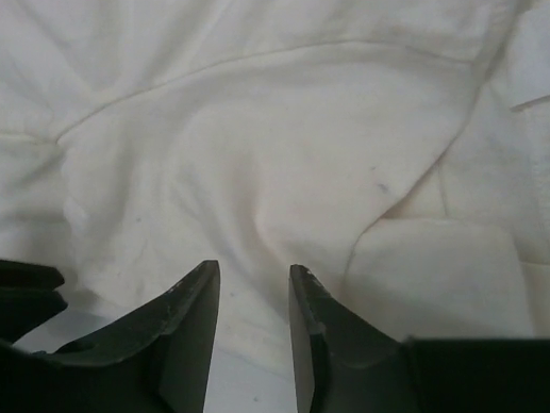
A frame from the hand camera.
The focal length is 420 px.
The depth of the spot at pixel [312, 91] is 18.6 cm.
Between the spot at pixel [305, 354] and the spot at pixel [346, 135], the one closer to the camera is the spot at pixel [305, 354].
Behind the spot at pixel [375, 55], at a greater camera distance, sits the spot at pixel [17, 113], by 11.0 cm.
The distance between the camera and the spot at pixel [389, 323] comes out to 18.2 cm.
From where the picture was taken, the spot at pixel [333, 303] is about 10.3 cm away.
